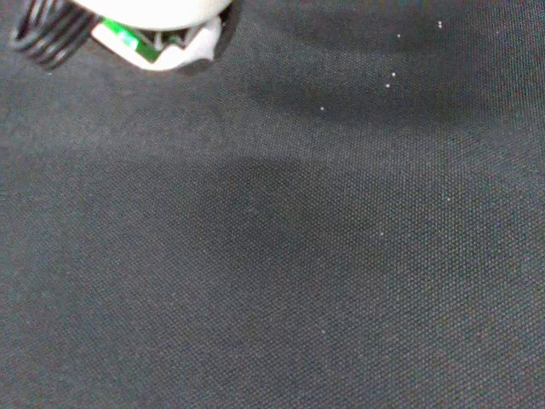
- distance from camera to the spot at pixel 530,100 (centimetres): 13.3
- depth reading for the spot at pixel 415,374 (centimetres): 10.7
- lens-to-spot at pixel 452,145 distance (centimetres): 13.0
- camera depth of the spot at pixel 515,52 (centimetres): 14.1
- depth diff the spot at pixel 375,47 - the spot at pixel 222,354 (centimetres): 3.5
